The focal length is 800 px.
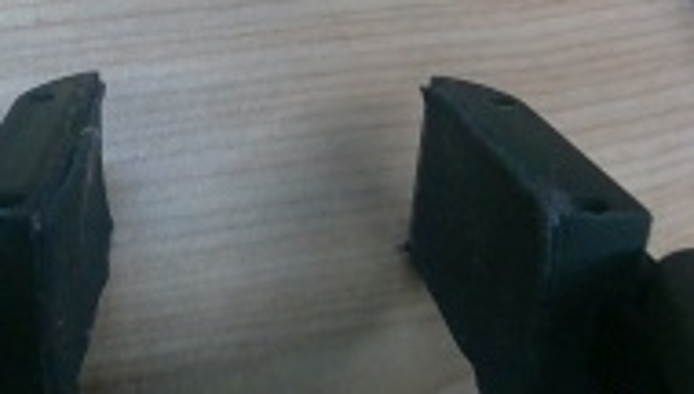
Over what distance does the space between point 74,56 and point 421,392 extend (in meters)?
0.067

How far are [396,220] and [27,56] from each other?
2.32 inches

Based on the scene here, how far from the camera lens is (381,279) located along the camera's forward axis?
0.368 ft

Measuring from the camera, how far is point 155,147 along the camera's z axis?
0.111 metres

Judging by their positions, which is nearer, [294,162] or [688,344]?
[688,344]

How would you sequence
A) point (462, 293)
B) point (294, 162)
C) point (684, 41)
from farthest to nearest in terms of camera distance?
point (684, 41)
point (294, 162)
point (462, 293)

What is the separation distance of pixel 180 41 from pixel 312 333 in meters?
0.047

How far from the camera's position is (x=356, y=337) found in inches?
4.28

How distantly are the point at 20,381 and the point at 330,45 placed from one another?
71 millimetres

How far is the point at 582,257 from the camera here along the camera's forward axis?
75 mm

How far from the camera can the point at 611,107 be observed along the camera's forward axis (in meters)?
0.129

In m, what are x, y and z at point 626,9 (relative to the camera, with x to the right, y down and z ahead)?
(0.044, -0.031, 0.137)

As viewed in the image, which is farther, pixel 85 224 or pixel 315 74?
pixel 315 74

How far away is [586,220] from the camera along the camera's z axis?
7.4 centimetres

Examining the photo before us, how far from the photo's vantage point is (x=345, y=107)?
119 millimetres

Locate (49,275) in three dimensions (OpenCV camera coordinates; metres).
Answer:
(-0.027, 0.007, 0.069)

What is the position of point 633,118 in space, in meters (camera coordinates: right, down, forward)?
(0.042, -0.012, 0.130)

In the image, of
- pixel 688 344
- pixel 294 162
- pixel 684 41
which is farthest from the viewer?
pixel 684 41

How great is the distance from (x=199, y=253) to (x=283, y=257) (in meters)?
0.011

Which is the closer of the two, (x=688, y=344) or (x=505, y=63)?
(x=688, y=344)

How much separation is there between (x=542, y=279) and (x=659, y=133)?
0.209 feet

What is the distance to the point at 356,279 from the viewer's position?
111 millimetres

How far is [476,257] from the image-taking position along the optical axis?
86 millimetres
